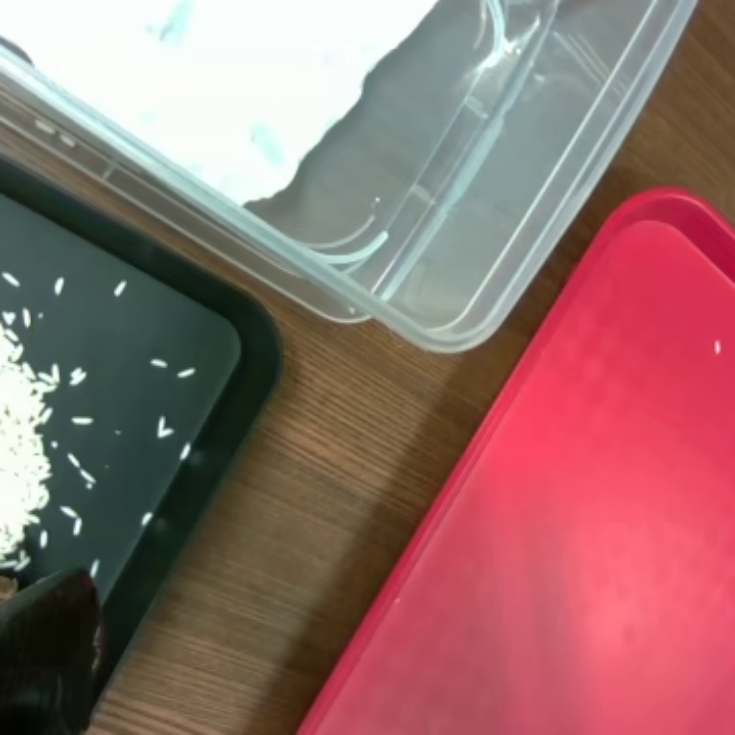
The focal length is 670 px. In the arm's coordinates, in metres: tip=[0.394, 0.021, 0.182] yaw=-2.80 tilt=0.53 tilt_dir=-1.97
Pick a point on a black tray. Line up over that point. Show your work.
Black tray: pixel (184, 319)
Spot straight below the gripper: (257, 420)
Gap right in the image ≈ -0.027 m
Gap up in the image ≈ 0.039 m
Image right, in the arm's axes = (cos(yaw), sin(yaw)) = (cos(-2.80), sin(-2.80)) = (-0.942, -0.335)
Image up, in the arm's axes = (-sin(yaw), cos(yaw)) = (0.335, -0.942)
Move = gap right * image right + gap up * image up = -0.027 * (-0.942, -0.335) + 0.039 * (0.335, -0.942) = (0.038, -0.028) m
Target = tip + move = (0.394, 0.021) + (0.038, -0.028) = (0.432, -0.007) m
Distance to move = sqrt(0.038^2 + (-0.028)^2) = 0.047 m
Lined up before moving (within 0.02 m)? 0.047 >= 0.02, so no
